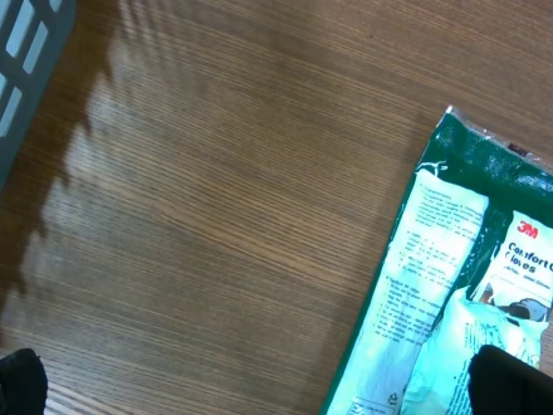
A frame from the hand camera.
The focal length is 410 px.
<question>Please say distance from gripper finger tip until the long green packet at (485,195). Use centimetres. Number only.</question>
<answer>24.8</answer>
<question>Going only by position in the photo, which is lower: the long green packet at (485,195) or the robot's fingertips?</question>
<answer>the robot's fingertips</answer>
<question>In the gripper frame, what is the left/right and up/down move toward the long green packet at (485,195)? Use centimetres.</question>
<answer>right: 15.7 / down: 3.1</answer>
